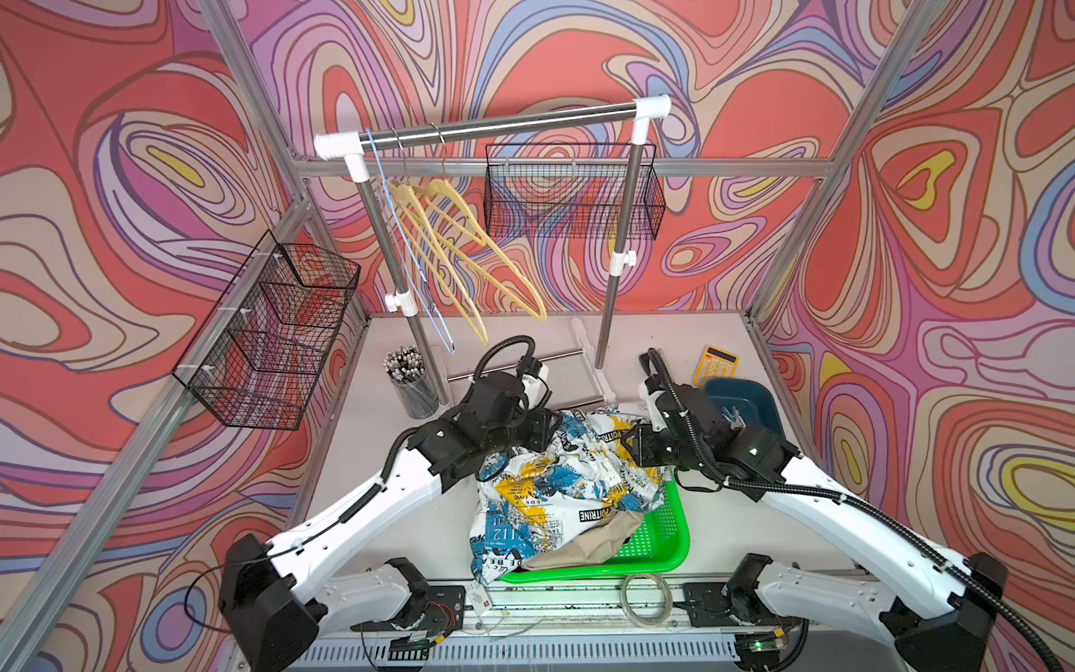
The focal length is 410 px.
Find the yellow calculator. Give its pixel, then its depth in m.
(714, 363), 1.091 m
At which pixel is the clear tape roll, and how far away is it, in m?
(626, 609), 0.732 m
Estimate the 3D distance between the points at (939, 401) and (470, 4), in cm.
105.3
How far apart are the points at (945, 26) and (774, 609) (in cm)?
97.9
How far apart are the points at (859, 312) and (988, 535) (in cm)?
42.9
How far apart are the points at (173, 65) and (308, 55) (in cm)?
22.0
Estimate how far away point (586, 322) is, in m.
1.16
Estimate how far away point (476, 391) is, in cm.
55.0
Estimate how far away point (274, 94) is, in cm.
80.4
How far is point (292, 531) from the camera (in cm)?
43.1
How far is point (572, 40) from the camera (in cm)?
76.1
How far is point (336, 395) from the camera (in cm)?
109.8
